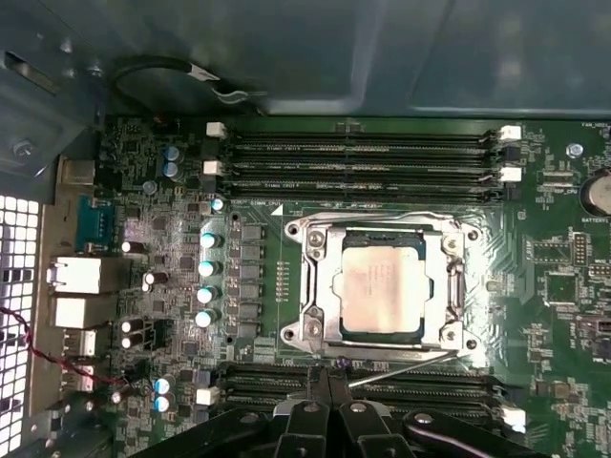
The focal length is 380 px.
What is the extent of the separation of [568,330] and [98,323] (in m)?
0.24

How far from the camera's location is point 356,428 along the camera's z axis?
96mm

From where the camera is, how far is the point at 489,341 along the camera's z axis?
0.640 ft

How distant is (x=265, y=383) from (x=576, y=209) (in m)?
0.19

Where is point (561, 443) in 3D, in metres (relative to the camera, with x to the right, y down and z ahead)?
(0.130, 0.106, 0.189)

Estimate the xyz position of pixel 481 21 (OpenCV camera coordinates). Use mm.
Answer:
(60, -72, 126)

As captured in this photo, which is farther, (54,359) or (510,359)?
(510,359)

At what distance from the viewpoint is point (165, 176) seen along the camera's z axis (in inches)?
8.41

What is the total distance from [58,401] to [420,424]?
183 mm

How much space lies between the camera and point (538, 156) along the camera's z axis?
0.20 meters

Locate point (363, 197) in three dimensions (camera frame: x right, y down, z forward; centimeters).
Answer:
(3.2, -2.0, 20.3)

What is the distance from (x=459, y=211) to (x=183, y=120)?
0.16 m

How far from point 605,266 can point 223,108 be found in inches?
8.59

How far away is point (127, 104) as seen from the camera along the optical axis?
18.3cm

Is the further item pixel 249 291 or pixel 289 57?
pixel 249 291

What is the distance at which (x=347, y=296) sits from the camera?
0.19 meters

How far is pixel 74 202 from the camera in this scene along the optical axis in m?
0.20

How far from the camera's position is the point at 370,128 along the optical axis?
20.7 centimetres

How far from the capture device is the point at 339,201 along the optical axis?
8.05 inches

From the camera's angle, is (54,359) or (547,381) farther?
(547,381)

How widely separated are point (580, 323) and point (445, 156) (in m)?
0.11
